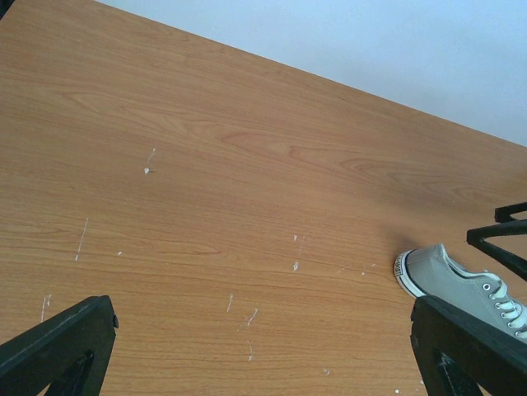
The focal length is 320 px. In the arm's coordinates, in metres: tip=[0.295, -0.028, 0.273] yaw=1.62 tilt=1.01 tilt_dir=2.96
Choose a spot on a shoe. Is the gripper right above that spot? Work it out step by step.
Shoe: pixel (425, 271)
Where the gripper would land: (167, 365)
Error right in the image ≈ 0.310 m
Error up in the image ≈ 0.116 m
Image right, in the arm's axes = (cos(yaw), sin(yaw)) = (cos(1.62), sin(1.62)) = (-0.049, 0.999)
Image up, in the arm's axes = (-sin(yaw), cos(yaw)) = (-0.999, -0.049)
Move = error right * image right + error up * image up = 0.310 * (-0.049, 0.999) + 0.116 * (-0.999, -0.049) = (-0.131, 0.304) m
Target = tip + move = (0.295, -0.028) + (-0.131, 0.304) = (0.164, 0.276) m
Distance to move = sqrt((-0.131)^2 + 0.304^2) = 0.331 m
Lined up (within 0.02 m)? 0.331 >= 0.02, so no
